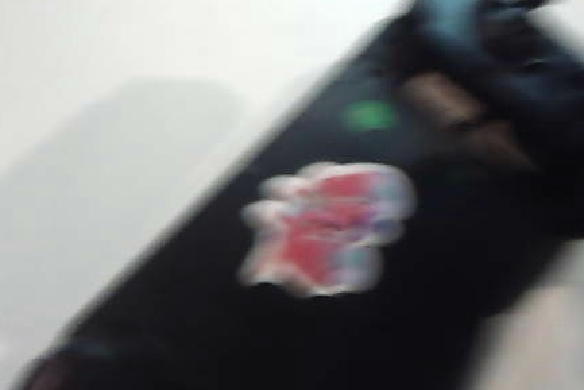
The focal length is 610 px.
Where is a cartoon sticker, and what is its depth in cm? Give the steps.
Pixel: (321, 221)
Opposite edges: (254, 229), (401, 229)
Span in the image = 401 - 254 = 147 px
True span ≈ 4.0 cm
Depth = focal length · true span / span in the image = 610 · 4.0 / 147 = 16.6 cm
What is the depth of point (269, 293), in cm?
14.4
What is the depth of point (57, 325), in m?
0.155
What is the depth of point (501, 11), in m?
0.192
